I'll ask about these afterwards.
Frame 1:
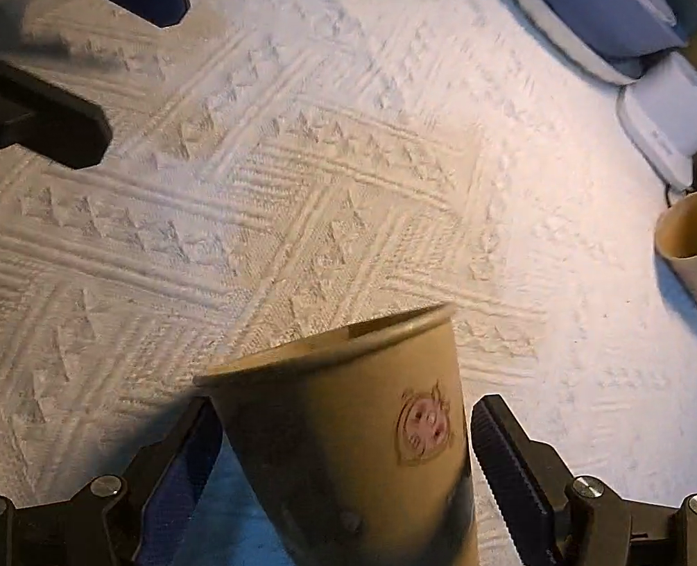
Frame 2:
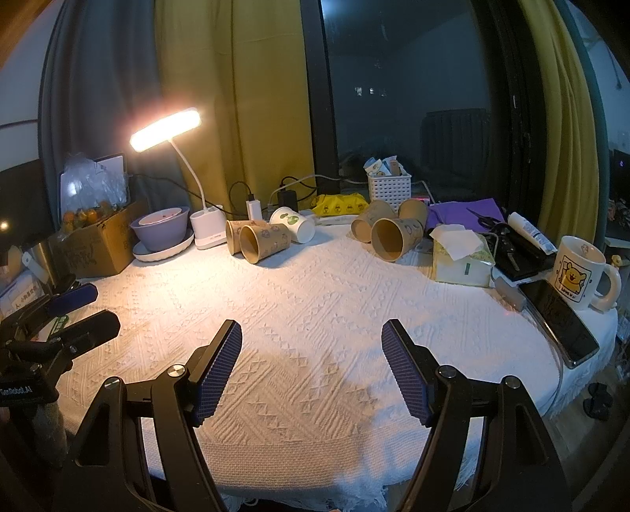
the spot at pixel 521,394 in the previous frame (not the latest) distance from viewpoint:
7 inches.
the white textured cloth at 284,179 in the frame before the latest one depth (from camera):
6 inches.
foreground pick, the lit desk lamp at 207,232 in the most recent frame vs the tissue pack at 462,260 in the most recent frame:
The tissue pack.
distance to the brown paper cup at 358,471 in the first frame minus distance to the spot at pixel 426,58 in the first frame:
-5 inches.
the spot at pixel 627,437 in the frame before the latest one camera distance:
8 inches.
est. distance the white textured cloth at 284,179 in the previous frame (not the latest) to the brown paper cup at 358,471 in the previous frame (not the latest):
5 inches.
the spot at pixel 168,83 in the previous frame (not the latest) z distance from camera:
6 inches.
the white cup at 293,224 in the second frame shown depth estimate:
19 inches.
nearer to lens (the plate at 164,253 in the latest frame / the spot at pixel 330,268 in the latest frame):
The spot at pixel 330,268 in the latest frame.
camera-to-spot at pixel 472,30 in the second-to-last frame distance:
10 inches.
